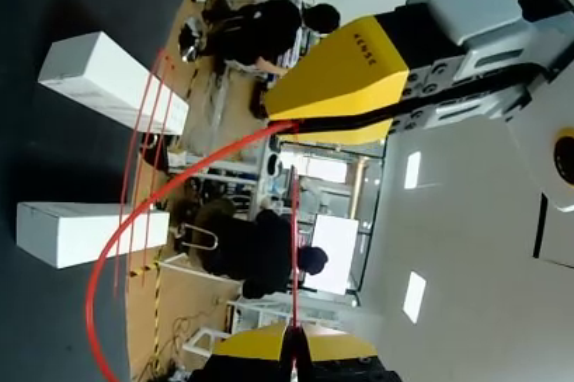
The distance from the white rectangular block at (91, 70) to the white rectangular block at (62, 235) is 7.6 inches.
